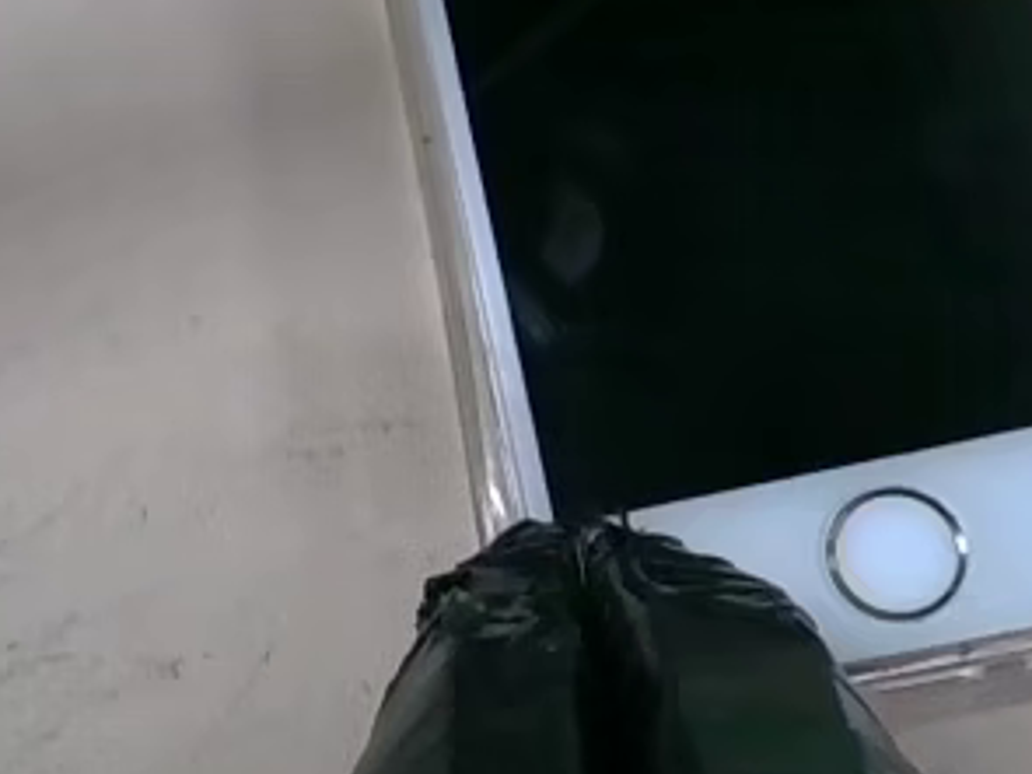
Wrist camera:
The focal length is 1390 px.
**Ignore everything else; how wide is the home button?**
1.0 cm

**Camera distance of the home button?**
10.5 cm

